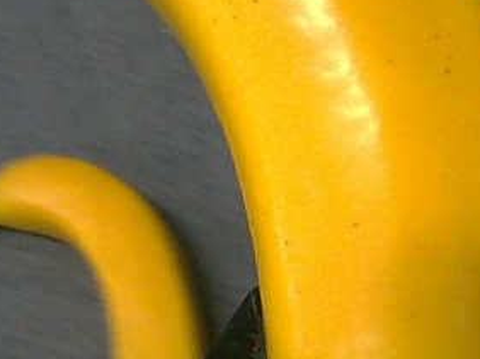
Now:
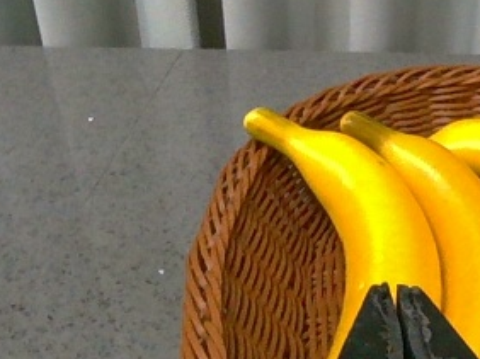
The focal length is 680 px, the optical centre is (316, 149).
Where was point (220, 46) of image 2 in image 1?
out of view
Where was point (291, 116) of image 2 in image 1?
hidden
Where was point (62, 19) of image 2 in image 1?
out of view
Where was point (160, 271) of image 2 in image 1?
out of view
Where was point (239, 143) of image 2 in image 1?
hidden
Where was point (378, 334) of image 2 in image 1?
on the gripper
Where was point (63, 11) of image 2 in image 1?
out of view
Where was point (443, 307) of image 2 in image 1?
out of view
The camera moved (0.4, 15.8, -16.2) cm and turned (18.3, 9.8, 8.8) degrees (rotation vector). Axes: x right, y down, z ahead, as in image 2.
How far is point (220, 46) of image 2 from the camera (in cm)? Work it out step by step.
Match in image 1: out of view, so can't triangulate
Estimated depth ≈ 64.2 cm
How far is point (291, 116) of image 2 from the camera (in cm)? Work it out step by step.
Match in image 1: hidden, so can't triangulate
Estimated depth ≈ 36.1 cm
